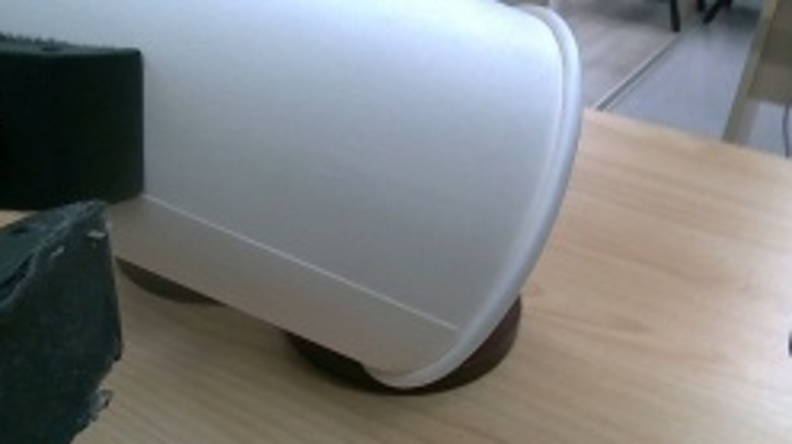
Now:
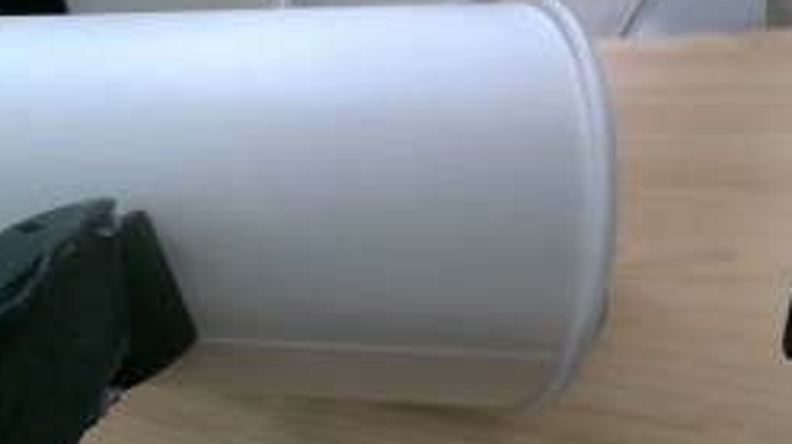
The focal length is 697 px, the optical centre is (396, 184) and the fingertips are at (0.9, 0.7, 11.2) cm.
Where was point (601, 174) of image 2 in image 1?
[555, 177]
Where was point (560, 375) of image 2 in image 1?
[456, 348]
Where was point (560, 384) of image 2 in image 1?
[452, 361]
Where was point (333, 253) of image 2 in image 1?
[302, 154]
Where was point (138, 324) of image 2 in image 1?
[98, 155]
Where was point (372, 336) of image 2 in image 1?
[312, 250]
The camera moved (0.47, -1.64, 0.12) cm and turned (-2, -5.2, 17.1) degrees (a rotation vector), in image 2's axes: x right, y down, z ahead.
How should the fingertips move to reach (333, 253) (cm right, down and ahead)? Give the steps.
Match in image 1: (302, 154)
Lens distortion: small
With the camera's turn undone = (302, 154) rotated by (2, 5.2, -17.1) degrees = (357, 150)
Parallax in y = 150 − 253 = -103 px
Pixels from centre = 150 − 184 = -34 px
Depth = (focal length × move down − pixels from centre × move ahead) ÷ parallax = (697 × (-1.64) − (-34) × 0.12) ÷ (-103) = (-1143.08 − (-4.08)) ÷ (-103) = -1139 ÷ (-103) = 11.1 cm
Right of the camera = (x − centre x) × depth ÷ focal length = (333 − 396) × 11.1 ÷ 697 = -1.0 cm
Down from the camera = (y − centre y) × depth ÷ focal length = (253 − 184) × 11.1 ÷ 697 = 1.1 cm
Offset = (right, down, depth) − fingertips = (-1.0, 1.1, 11.1) − (0.9, 0.7, 11.2) = (-1.9, 0.4, -0.1) cm
Would the fingertips close on that exact spot? yes
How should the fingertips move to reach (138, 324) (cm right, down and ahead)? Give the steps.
Match in image 1: (98, 155)
Lens distortion: small
With the camera's turn undone = (98, 155) rotated by (2, 5.2, -17.1) degrees = (170, 209)
Parallax in y = 209 − 324 = -115 px
Pixels from centre = 209 − 184 = 25 px
Depth = (focal length × move down − pixels from centre × move ahead) ÷ parallax = (697 × (-1.64) − 25 × 0.12) ÷ (-115) = (-1143.08 − 3) ÷ (-115) = -1146.08 ÷ (-115) = 10.0 cm
Right of the camera = (x − centre x) × depth ÷ focal length = (138 − 396) × 10.0 ÷ 697 = -3.7 cm
Down from the camera = (y − centre y) × depth ÷ focal length = (324 − 184) × 10.0 ÷ 697 = 2.0 cm
Offset = (right, down, depth) − fingertips = (-3.7, 2.0, 10.0) − (0.9, 0.7, 11.2) = (-4.6, 1.3, -1.2) cm
Would the fingertips close on that exact spot? maybe
